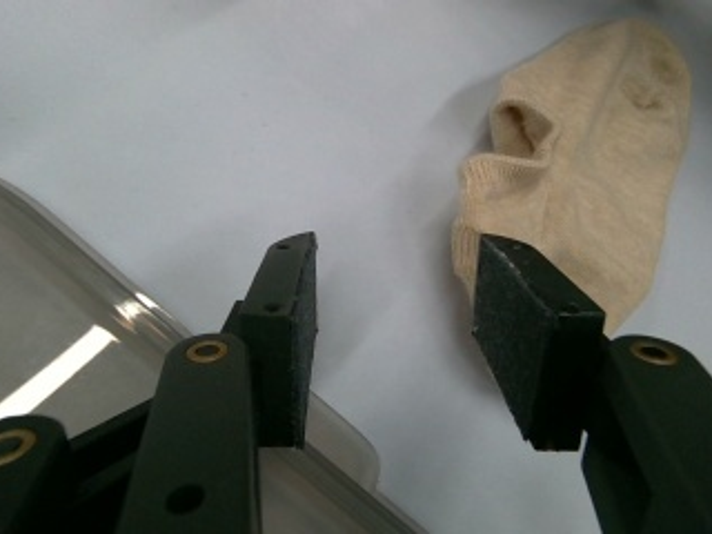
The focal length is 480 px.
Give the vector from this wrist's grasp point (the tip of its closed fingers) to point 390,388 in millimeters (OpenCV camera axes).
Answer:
(0, 25, 13)

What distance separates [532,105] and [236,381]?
136 mm

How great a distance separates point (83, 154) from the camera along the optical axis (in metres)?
0.123

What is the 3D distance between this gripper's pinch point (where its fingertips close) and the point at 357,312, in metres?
0.021

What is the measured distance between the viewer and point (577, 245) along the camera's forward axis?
5.88 inches

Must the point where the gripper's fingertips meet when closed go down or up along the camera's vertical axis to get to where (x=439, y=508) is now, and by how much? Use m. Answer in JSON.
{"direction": "down", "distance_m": 0.053}

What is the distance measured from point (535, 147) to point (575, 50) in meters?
0.068

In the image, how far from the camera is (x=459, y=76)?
0.177 metres

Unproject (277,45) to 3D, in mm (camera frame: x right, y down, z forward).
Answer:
(-26, -72, 155)

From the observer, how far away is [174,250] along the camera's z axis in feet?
0.398

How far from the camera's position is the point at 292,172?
0.461 feet

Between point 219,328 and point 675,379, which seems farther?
point 219,328

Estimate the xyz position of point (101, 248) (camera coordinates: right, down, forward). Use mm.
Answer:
(-62, -5, 116)

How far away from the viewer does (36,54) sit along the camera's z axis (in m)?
0.128

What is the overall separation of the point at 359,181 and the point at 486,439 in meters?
0.082

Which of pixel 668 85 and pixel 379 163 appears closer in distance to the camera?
pixel 379 163

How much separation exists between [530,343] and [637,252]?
0.109 meters

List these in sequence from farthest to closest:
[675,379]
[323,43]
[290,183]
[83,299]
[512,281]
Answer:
[323,43] > [290,183] > [83,299] > [512,281] > [675,379]

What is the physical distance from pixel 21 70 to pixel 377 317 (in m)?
0.116

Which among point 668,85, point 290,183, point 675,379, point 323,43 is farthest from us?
point 668,85

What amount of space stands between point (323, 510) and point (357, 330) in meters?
0.044

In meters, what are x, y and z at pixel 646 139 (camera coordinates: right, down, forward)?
(0.111, -0.049, 0.185)

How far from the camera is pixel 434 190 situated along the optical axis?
0.155 m

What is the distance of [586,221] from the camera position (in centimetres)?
15.9

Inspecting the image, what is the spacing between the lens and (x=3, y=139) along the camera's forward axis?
0.118m

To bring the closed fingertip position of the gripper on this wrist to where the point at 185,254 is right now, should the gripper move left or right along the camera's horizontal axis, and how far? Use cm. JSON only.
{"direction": "left", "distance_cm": 5.2}

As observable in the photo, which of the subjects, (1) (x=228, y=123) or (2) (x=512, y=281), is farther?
(1) (x=228, y=123)
